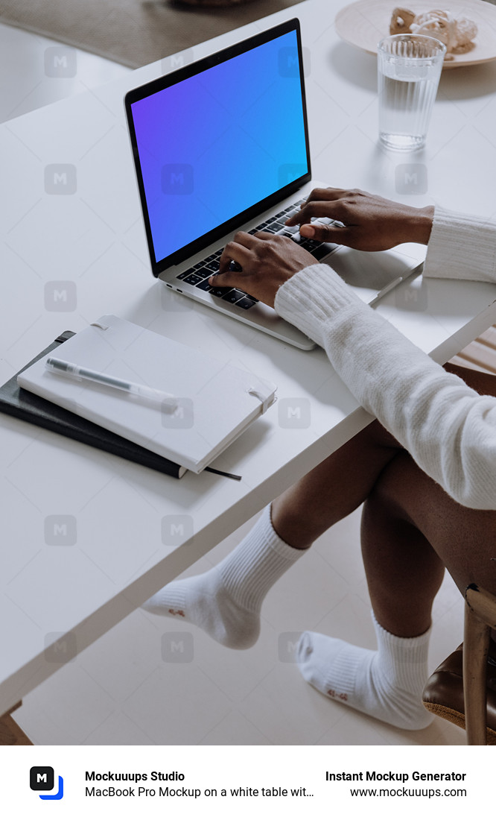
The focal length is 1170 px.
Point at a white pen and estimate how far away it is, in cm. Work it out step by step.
Pixel: (110, 382)
Opposite edges: (46, 361), (176, 402)
Apparent size = √((176 − 46)² + (402 − 361)²) = 136 px
Actual size ≈ 12.6 cm
Depth = focal length × actual size ÷ apparent size = 1170 × 12.6 ÷ 136 = 108.4 cm
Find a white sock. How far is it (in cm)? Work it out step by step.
Pixel: (231, 588)
Opposite edges: (187, 621), (287, 543)
Apparent size = √((287 − 187)² + (621 − 543)²) = 127 px
Actual size ≈ 16.1 cm
Depth = focal length × actual size ÷ apparent size = 1170 × 16.1 ÷ 127 = 148.3 cm
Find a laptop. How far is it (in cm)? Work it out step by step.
Pixel: (235, 174)
Opposite edges: (194, 63), (304, 349)
Apparent size = √((304 − 194)² + (349 − 63)²) = 306 px
Actual size ≈ 33.0 cm
Depth = focal length × actual size ÷ apparent size = 1170 × 33.0 ÷ 306 = 126.2 cm
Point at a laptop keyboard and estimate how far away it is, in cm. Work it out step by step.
Pixel: (269, 227)
Opposite edges: (199, 288), (325, 219)
Apparent size = √((325 − 199)² + (288 − 219)²) = 144 px
Actual size ≈ 15.4 cm
Depth = focal length × actual size ÷ apparent size = 1170 × 15.4 ÷ 144 = 125.1 cm
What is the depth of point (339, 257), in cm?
128.2
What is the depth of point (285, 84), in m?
1.32
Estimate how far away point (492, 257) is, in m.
1.24
